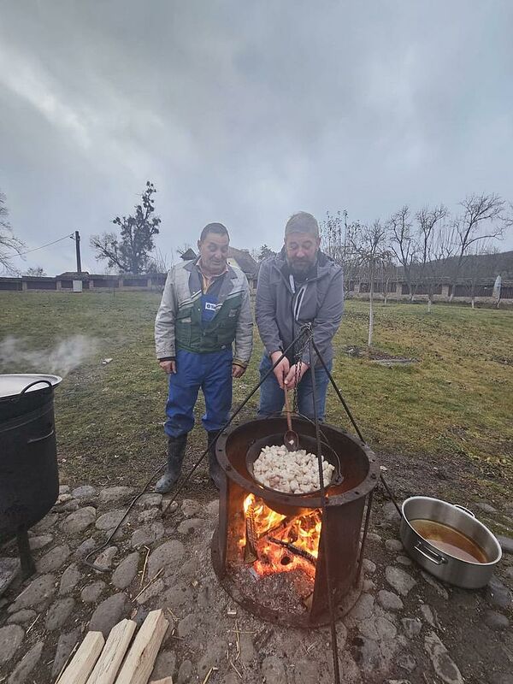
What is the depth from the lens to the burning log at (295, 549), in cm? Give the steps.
Opposite edges: (268, 538), (316, 561)
True size across the view ≈ 34.3 cm
Apparent size = √((316 − 268)² + (561 − 538)²) = 53 px
Focal length ≈ 310 px
Distance from the camera = focal length × true size / apparent size = 310 × 34.3 / 53 = 200.6 cm
